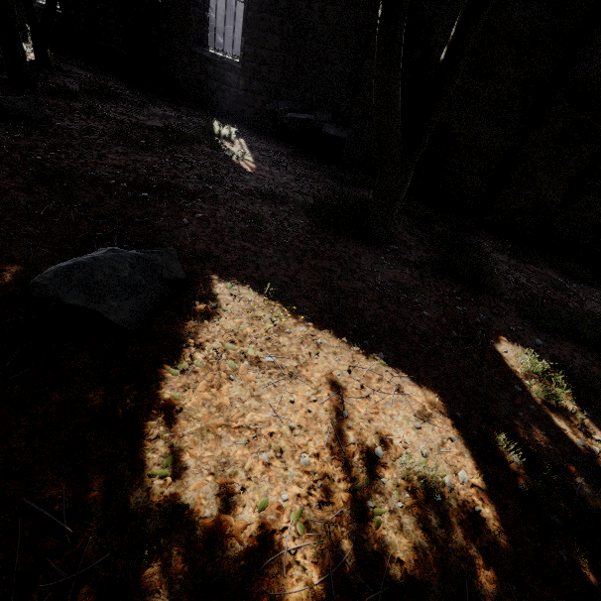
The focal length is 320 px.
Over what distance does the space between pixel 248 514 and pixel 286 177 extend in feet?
24.2

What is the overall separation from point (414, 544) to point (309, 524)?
75 centimetres

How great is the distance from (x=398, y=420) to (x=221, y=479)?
1723 millimetres

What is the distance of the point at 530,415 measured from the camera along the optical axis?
145 inches

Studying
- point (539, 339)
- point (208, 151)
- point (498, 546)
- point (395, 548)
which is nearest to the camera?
point (395, 548)

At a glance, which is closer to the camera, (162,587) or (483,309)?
(162,587)

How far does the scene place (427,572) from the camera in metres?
2.16

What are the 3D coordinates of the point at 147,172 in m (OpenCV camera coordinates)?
(-2.84, -2.38, 5.80)

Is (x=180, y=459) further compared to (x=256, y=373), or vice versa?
(x=256, y=373)

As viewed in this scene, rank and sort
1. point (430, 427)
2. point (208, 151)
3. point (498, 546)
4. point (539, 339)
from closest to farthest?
point (498, 546), point (430, 427), point (539, 339), point (208, 151)

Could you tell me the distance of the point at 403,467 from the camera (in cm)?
267

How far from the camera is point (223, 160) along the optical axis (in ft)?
24.6

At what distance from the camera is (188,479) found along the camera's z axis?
2173 mm

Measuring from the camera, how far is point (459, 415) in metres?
3.28

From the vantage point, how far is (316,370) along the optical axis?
3.27 m

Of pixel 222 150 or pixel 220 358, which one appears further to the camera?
pixel 222 150

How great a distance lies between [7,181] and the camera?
4.31 meters

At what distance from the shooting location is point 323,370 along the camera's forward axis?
10.7 feet

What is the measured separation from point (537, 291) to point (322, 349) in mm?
5580

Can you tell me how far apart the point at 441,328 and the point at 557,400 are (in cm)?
153

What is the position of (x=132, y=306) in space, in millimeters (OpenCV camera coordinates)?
(-1645, 60, 3060)

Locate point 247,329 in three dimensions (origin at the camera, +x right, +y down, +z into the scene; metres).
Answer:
(-0.58, 0.31, 3.44)

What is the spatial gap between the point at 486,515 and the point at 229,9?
37.9 metres
